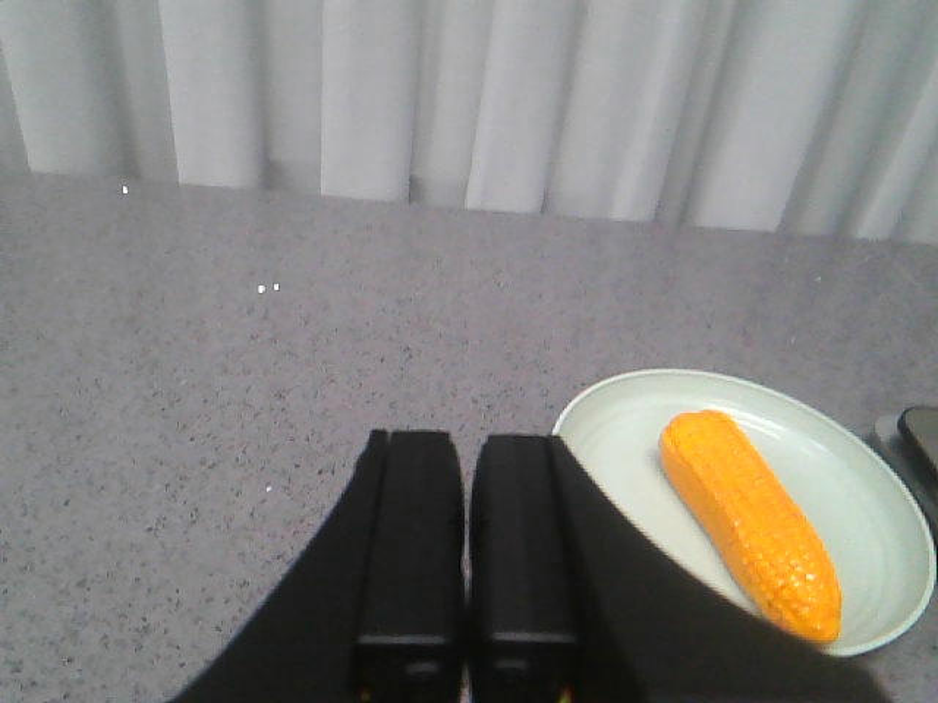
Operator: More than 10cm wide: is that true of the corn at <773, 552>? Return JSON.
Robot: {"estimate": false}
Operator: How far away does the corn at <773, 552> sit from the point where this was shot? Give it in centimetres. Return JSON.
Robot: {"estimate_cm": 33.7}
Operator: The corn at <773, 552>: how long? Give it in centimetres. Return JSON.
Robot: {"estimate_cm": 12.8}
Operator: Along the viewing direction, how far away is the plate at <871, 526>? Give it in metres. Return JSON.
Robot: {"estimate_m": 0.393}
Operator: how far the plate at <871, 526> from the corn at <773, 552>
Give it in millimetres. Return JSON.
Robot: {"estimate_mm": 95}
